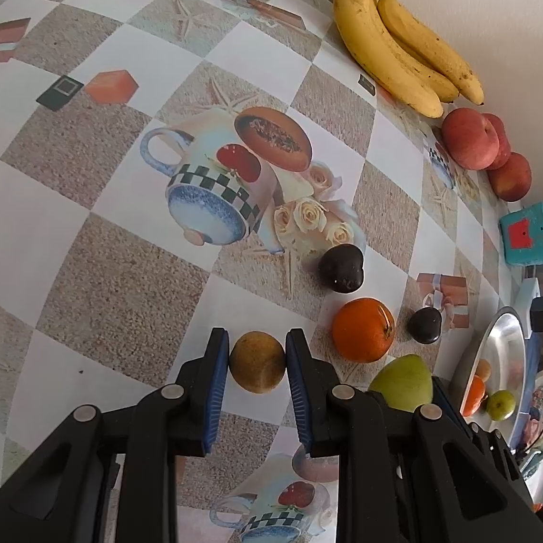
### After a 180-degree roll of the camera about its lens axis, is the small brown round fruit at (257, 357) pictured to the left or right of the green pear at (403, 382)? Answer in JSON.
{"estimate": "right"}

### If the green pear were slid straight toward the small brown round fruit at (257, 357), would it move left or right across the image? Answer in JSON.
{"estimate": "left"}

